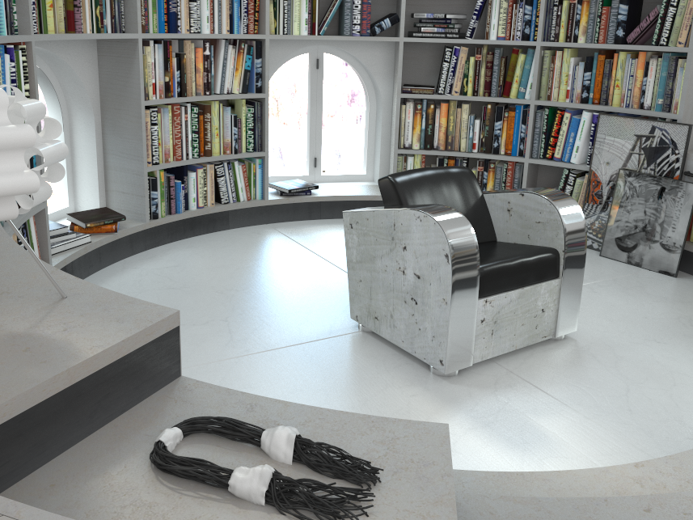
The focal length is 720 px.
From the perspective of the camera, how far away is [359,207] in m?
5.18

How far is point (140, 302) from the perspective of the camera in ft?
5.77

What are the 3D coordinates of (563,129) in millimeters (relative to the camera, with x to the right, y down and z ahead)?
(1425, -858, 4728)

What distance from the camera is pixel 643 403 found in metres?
2.81

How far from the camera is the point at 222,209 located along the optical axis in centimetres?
475

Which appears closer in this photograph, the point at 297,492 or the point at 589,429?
the point at 297,492

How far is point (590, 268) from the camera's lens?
14.1ft

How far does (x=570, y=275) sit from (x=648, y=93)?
5.86 feet

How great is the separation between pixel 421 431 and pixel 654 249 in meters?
3.20

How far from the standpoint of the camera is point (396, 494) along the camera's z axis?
1.37 meters

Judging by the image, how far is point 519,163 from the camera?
5016 millimetres

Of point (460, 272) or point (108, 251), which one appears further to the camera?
point (108, 251)

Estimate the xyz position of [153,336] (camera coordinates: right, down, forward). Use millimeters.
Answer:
(-444, 176, 1645)

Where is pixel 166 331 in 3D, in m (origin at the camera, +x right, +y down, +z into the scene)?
(-0.42, 0.17, 1.69)

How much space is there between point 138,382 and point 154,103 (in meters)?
2.87

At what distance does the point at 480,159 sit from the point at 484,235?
1.84m

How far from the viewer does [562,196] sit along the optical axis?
3211mm

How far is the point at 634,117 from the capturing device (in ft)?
14.3

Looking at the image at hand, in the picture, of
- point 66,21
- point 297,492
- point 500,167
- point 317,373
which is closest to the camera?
point 297,492

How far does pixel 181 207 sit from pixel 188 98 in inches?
27.1

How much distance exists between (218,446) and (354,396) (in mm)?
1308

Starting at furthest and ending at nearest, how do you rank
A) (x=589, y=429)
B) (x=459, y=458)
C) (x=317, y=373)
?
(x=317, y=373) > (x=589, y=429) > (x=459, y=458)

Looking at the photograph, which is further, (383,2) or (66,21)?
(383,2)
